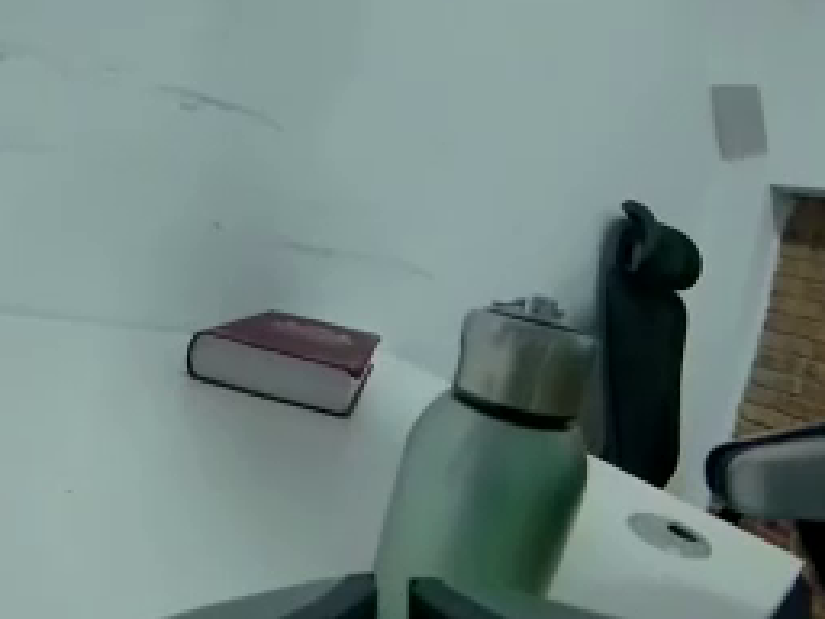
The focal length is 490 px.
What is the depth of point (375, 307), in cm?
73.8
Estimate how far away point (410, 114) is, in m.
0.693
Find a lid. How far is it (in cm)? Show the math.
Location: (520, 353)
Endpoints: (461, 340), (590, 367)
Size in the image = sqrt((590 - 461)**2 + (367 - 340)**2) = 132 px
Physical size ~ 4.7 cm
Distance = focal length * physical size / size in the image = 490 * 4.7 / 132 = 17.4 cm
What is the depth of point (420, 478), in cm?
17.0
